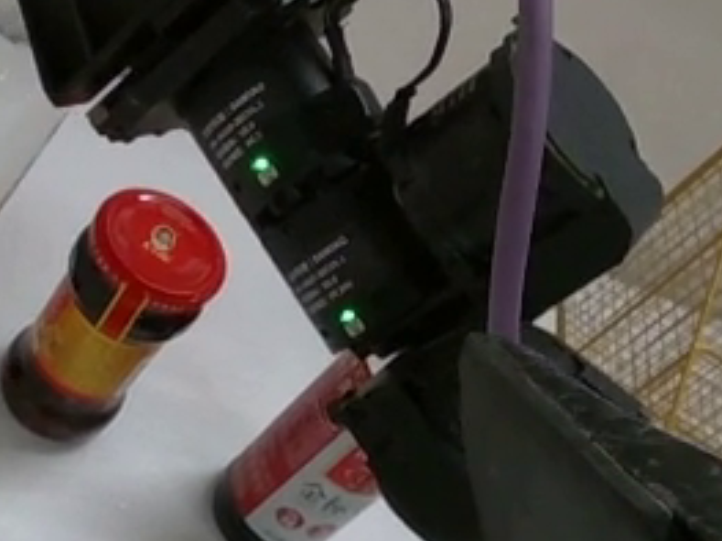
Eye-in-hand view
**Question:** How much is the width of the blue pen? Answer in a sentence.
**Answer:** This image doesn't seem to have a blue pen in it.

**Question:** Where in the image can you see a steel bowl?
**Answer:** I can't find the steel bowl in this picture.

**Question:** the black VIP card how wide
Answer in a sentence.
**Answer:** I don't see the black VIP card anywhere in the frame.

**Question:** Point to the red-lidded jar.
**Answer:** x=119, y=300

